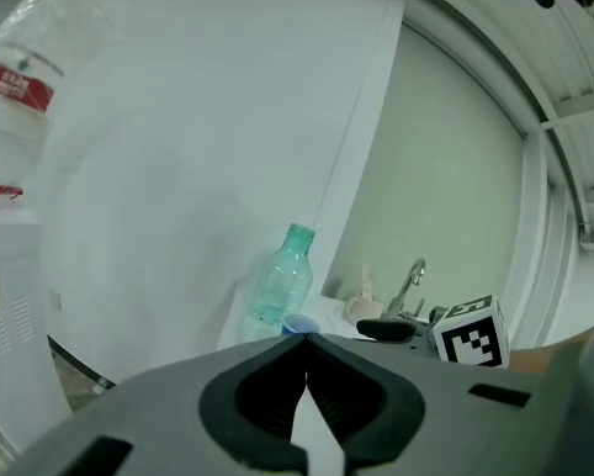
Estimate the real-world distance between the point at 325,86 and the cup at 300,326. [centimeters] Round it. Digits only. 71
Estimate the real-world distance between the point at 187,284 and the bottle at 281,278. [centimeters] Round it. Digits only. 34
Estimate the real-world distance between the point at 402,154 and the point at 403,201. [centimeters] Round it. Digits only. 22
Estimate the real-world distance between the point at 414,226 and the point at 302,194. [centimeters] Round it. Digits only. 59
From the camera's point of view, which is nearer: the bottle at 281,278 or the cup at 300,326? cup
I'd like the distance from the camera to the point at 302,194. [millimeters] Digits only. 549
